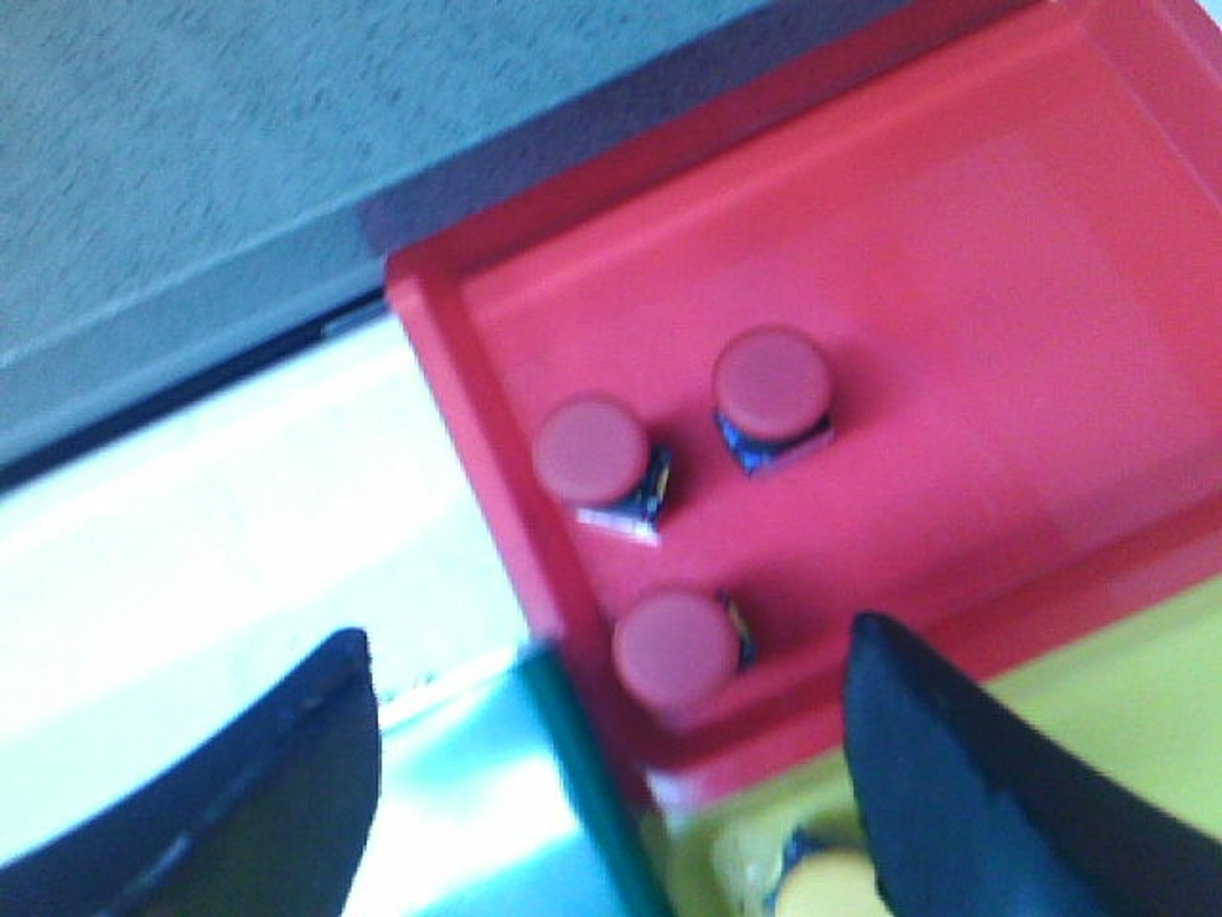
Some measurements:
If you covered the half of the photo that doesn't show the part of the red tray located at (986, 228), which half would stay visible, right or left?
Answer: right
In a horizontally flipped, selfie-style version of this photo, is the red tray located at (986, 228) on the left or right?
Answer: left
